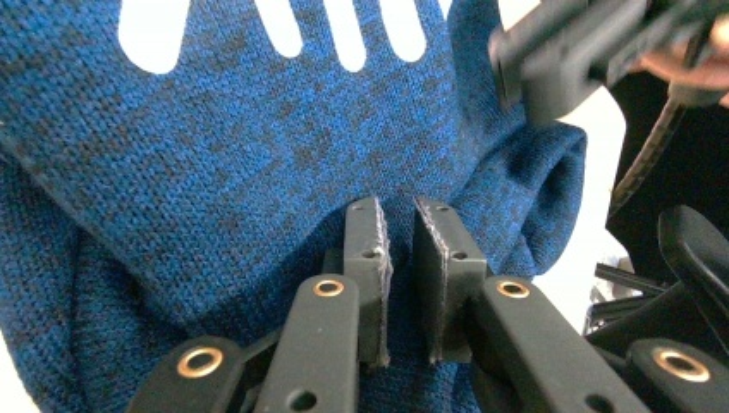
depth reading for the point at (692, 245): 31.4 cm
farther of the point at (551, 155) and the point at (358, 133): the point at (551, 155)
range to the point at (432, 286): 8.6 cm
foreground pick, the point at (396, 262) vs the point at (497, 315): the point at (497, 315)
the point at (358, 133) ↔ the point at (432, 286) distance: 5.9 cm
